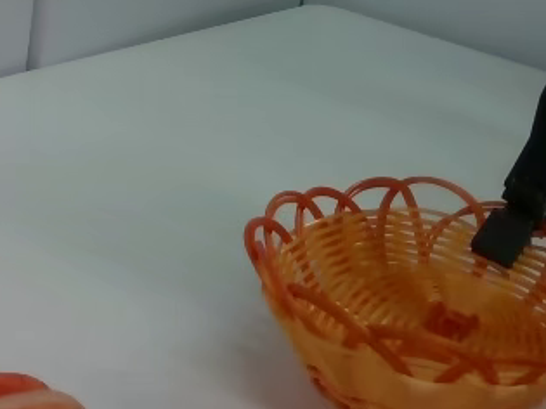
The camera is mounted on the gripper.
### Compared with pixel [110, 373], is pixel [418, 49] closer to the camera? Reply YES or NO.
NO.

### Find the depth of pixel [45, 120].
56.0 cm.

### Where in the image do you see the basket, and how far from the camera (in centimetres)?
[442, 307], 41.9 cm

